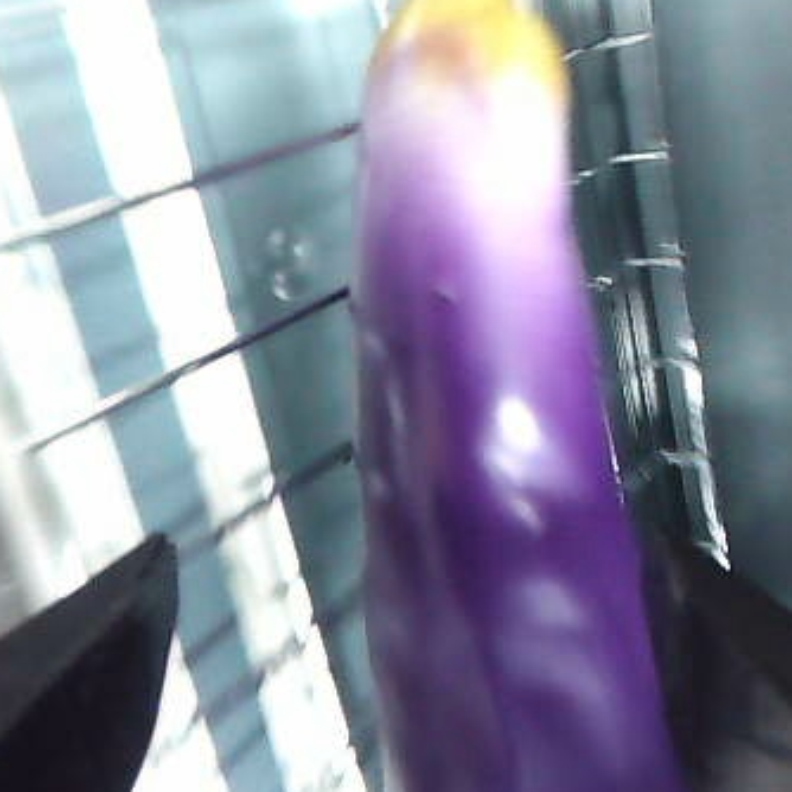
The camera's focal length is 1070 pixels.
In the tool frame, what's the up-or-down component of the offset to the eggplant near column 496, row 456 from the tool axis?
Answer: up: 13 millimeters
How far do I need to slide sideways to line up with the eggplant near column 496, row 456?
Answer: right: 9 millimeters
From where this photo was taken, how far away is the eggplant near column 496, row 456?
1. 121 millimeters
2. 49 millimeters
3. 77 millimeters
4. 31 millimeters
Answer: 1. 121 millimeters
